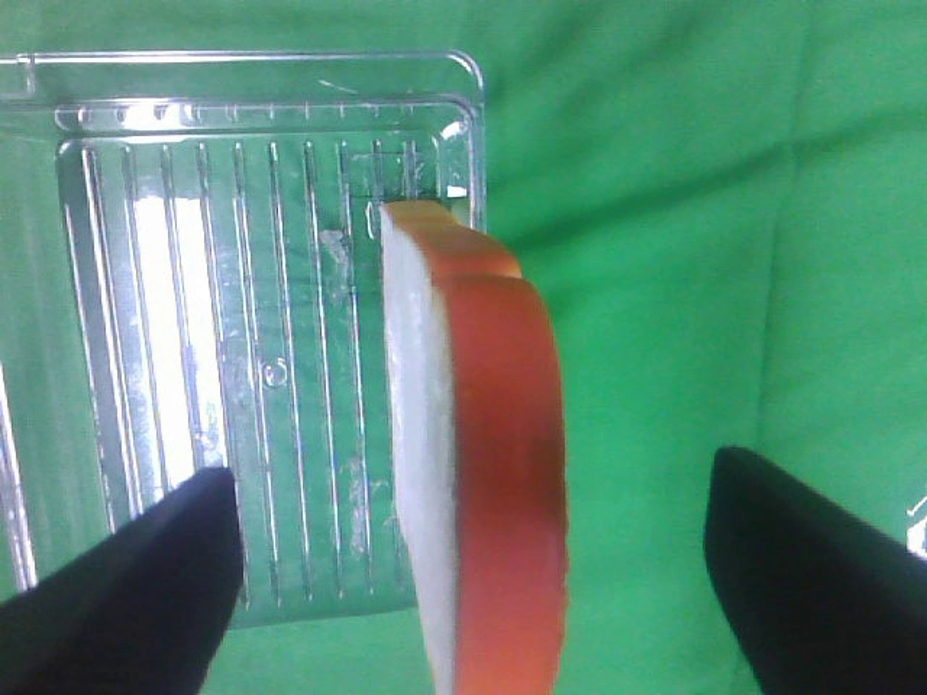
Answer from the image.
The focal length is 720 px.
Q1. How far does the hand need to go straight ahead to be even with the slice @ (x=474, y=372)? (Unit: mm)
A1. That'd be 5 mm.

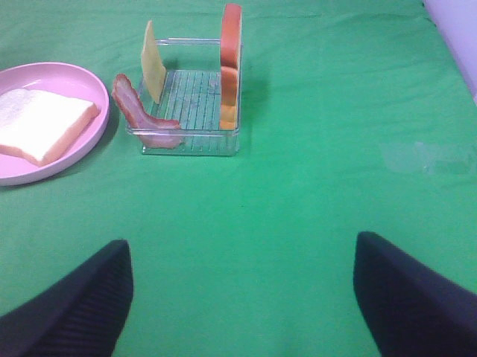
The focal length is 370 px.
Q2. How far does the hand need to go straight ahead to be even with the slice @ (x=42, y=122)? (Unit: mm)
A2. That'd be 362 mm.

